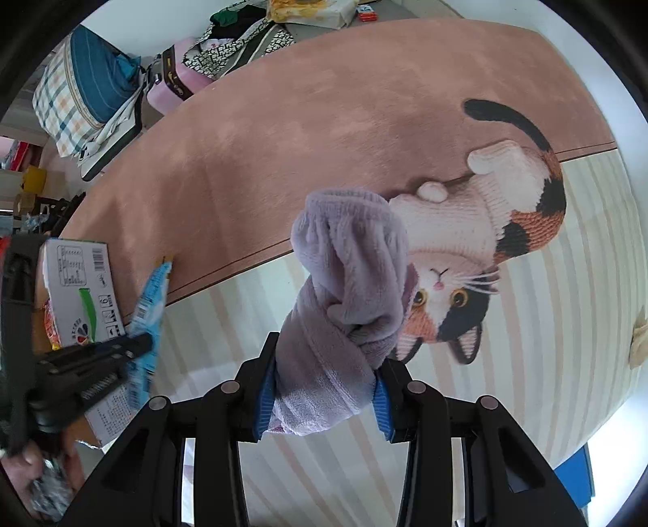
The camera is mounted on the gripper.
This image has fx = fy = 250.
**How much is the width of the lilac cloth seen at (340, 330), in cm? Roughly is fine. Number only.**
4

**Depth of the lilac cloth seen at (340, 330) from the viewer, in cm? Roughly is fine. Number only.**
8

